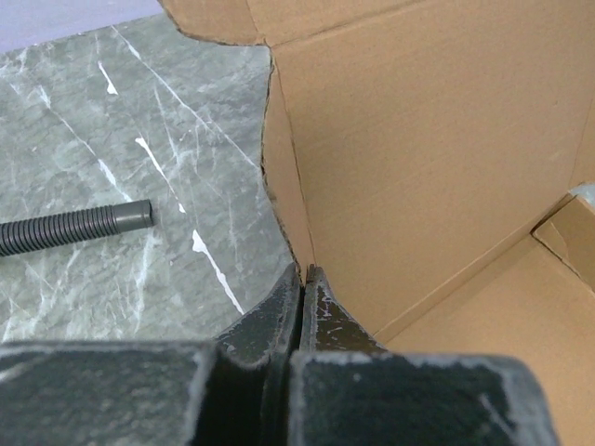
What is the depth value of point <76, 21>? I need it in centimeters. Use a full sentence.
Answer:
In this image, the depth of point <76, 21> is roughly 43.6 cm.
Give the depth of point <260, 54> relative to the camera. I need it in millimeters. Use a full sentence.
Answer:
From the viewpoint of this photo, point <260, 54> is 454 mm away.
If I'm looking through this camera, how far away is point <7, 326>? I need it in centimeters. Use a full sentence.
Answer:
Seen from the camera, point <7, 326> lies at a depth of 29.7 cm.
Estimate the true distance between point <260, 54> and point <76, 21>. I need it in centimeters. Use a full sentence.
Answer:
The Euclidean distance from point <260, 54> to point <76, 21> measures 19.3 cm.
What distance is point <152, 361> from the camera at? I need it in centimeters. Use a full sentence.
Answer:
The camera is separated from point <152, 361> by 3.4 cm.
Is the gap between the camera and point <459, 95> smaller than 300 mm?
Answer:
Yep
